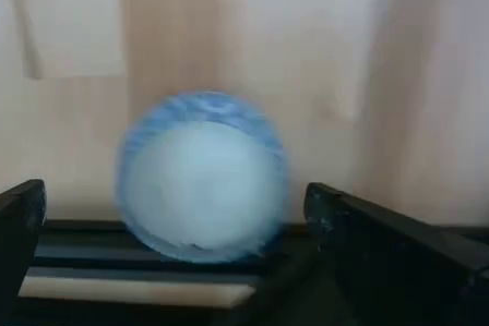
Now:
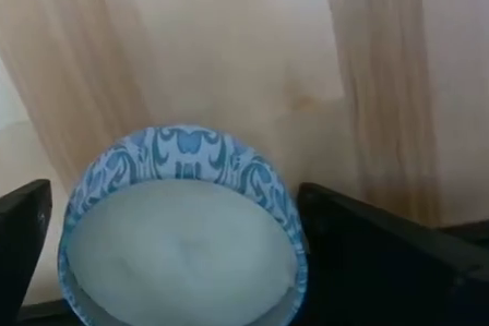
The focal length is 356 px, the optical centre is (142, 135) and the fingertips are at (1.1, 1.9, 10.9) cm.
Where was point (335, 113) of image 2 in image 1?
[346, 126]
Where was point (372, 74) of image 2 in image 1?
[378, 107]
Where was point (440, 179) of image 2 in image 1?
[403, 188]
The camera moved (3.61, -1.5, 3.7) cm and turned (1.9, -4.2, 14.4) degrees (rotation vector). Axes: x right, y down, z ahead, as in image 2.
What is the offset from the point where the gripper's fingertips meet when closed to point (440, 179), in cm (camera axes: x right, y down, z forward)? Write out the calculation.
Same point in image 1: (403, 188)
Lens distortion: small
With the camera's turn undone = (403, 188) rotated by (-1.9, 4.2, -14.4) degrees = (453, 129)
Disparity in y = 129 - 179 = -50 px
Pixels from centre = 129 - 135 = -6 px
Depth = (focal length * move down - pixels from centre * move ahead) / disparity = (356 * (-1.5) - (-6) * 3.7) / (-50) = (-534 - (-22.2)) / (-50) = -511.8 / (-50) = 10.2 cm
Right of the camera = (x - centre x) * depth / focal length = (440 - 142) * 10.2 / 356 = 8.5 cm
Down from the camera = (y - centre y) * depth / focal length = (179 - 135) * 10.2 / 356 = 1.3 cm
Offset = (right, down, depth) - fingertips = (8.5, 1.3, 10.2) - (1.1, 1.9, 10.9) = (7.4, -0.6, -0.7) cm
Between the fingers? no
